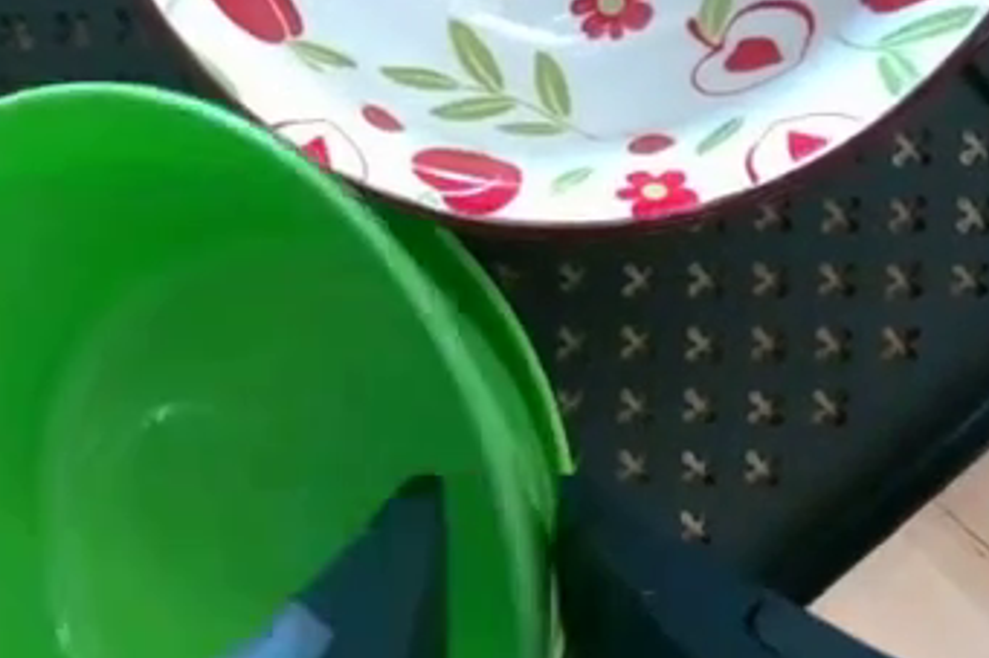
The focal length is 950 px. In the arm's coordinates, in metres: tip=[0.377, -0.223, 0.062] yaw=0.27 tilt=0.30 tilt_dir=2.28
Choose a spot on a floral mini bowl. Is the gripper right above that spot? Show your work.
Floral mini bowl: at (610, 24)
Where the gripper would land: (522, 528)
Gap right in the image: about 0.011 m
Gap up in the image: about 0.069 m
Image right, in the arm's axes = (cos(yaw), sin(yaw)) = (cos(0.27), sin(0.27)) = (0.964, 0.267)
Image up, in the arm's axes = (-sin(yaw), cos(yaw)) = (-0.267, 0.964)
Move = gap right * image right + gap up * image up = 0.011 * (0.964, 0.267) + 0.069 * (-0.267, 0.964) = (-0.008, 0.069) m
Target = tip + move = (0.377, -0.223) + (-0.008, 0.069) = (0.369, -0.154) m
Distance to move = sqrt((-0.008)^2 + 0.069^2) = 0.069 m
Lined up (within 0.02 m)? 0.069 >= 0.02, so no
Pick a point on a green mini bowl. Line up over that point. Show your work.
Green mini bowl: at (88, 430)
Where the gripper would land: (522, 528)
Gap right in the image: about -0.076 m
Gap up in the image: about 0.002 m
Image right, in the arm's axes = (cos(yaw), sin(yaw)) = (cos(0.27), sin(0.27)) = (0.964, 0.267)
Image up, in the arm's axes = (-sin(yaw), cos(yaw)) = (-0.267, 0.964)
Move = gap right * image right + gap up * image up = -0.076 * (0.964, 0.267) + 0.002 * (-0.267, 0.964) = (-0.074, -0.018) m
Target = tip + move = (0.377, -0.223) + (-0.074, -0.018) = (0.303, -0.241) m
Distance to move = sqrt((-0.074)^2 + (-0.018)^2) = 0.076 m
Lined up before the move (within 0.02 m)? 0.076 >= 0.02, so no
